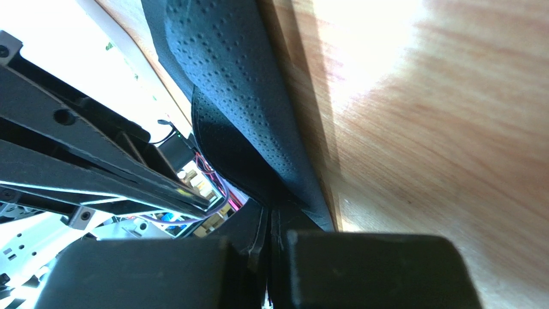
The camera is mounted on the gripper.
The distance between the lens and the embossed napkin at column 238, row 83 is 3 inches.
From the viewpoint of this photo, point column 46, row 133 is 5 inches away.
The estimated depth of point column 517, row 240 from the camera is 2 inches.
